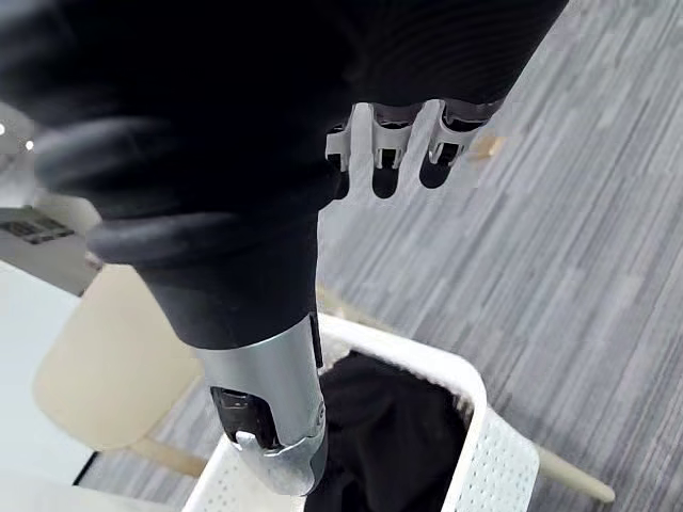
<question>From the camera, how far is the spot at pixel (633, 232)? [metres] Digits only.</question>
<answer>0.69</answer>
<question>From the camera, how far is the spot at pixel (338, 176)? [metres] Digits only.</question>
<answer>0.06</answer>
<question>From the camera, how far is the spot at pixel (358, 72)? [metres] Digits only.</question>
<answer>0.05</answer>
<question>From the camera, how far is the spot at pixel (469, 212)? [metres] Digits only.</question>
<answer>1.09</answer>
